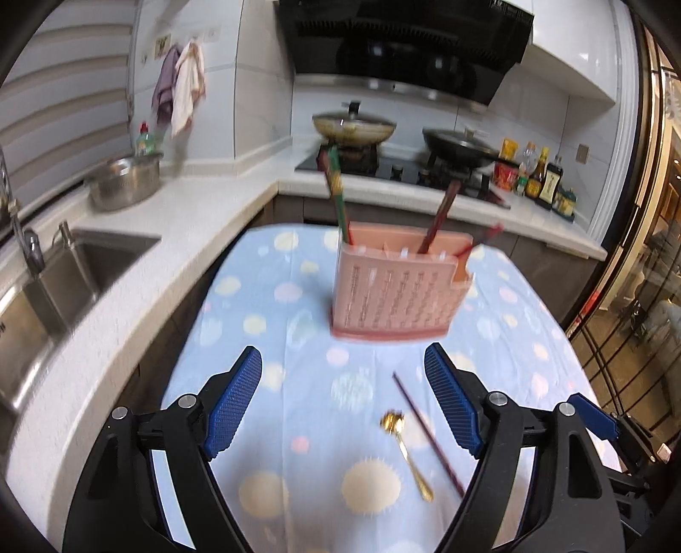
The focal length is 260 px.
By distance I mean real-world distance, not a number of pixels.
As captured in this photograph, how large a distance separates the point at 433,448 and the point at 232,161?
32.68 inches

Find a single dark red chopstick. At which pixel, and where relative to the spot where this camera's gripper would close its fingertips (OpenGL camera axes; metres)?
[428, 434], offset (0.101, -0.150, -0.122)

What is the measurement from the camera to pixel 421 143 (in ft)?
3.624

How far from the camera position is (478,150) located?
2.414ft

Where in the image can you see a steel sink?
(47, 281)

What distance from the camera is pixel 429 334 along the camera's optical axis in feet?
1.212

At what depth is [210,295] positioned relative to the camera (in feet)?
1.296

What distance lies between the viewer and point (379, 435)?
0.252m

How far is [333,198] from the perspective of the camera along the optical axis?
0.247 metres

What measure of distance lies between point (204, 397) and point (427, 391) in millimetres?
296

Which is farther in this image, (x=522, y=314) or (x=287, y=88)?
(x=287, y=88)

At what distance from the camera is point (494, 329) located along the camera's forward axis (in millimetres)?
398

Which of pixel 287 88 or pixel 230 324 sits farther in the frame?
pixel 287 88

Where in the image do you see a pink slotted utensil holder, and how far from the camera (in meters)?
[392,294], 0.310 meters

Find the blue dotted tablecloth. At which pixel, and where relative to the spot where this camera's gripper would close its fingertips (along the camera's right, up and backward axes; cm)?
[264,323], offset (-11.0, -3.4, -23.1)

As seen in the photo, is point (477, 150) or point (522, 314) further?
point (477, 150)

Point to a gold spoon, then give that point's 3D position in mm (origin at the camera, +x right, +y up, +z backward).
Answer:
(407, 455), at (72, -197, -232)

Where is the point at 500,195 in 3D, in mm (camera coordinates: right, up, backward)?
(657, 333, -901)

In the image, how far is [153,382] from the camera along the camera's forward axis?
0.283 metres

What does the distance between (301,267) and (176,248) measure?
0.233 meters

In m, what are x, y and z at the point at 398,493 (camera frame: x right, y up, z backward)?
(0.058, -0.224, -0.196)

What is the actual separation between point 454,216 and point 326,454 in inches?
27.45
